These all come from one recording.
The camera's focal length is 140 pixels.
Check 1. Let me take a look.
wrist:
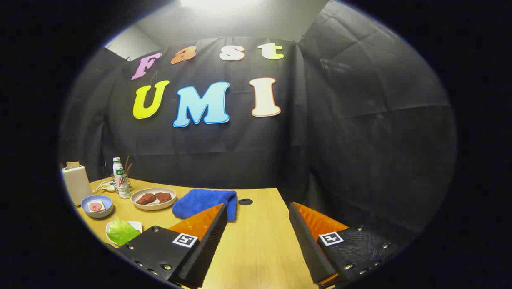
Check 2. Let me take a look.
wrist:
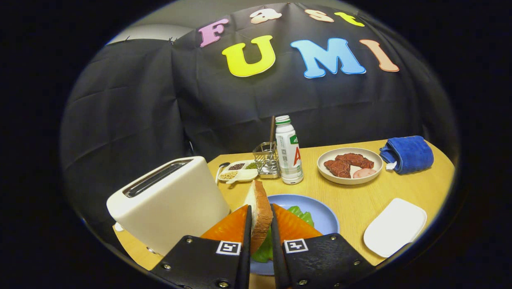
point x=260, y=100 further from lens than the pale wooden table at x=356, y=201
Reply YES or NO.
YES.
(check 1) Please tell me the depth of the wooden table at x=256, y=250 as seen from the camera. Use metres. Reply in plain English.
0.201 m, roughly.
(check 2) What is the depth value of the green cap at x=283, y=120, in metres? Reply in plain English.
0.331 m, roughly.
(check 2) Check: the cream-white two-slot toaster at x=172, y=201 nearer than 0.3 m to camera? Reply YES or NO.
YES.
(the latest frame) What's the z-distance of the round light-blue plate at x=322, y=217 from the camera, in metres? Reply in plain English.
About 0.190 m.
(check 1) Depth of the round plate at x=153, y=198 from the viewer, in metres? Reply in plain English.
Depth: 0.398 m.
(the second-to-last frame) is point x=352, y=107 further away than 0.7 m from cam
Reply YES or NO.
NO.
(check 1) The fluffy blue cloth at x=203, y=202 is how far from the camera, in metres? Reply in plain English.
Close to 0.357 m.
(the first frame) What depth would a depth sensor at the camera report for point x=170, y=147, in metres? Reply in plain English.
That's 0.709 m.
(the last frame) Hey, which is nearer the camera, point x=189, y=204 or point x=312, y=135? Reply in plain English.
I'd say point x=189, y=204.
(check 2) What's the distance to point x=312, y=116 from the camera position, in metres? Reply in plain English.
Approximately 0.621 m.
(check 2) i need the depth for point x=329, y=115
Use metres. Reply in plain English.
Around 0.592 m.
